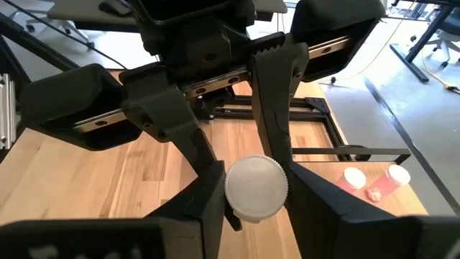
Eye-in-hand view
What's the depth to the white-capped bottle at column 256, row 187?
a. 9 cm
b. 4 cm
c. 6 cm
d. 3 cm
a
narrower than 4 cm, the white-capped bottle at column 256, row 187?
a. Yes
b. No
a
